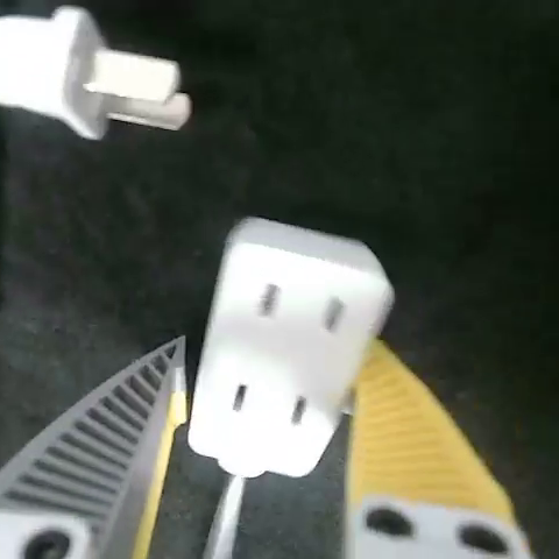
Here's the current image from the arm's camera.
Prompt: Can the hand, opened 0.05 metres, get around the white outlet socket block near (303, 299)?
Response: yes

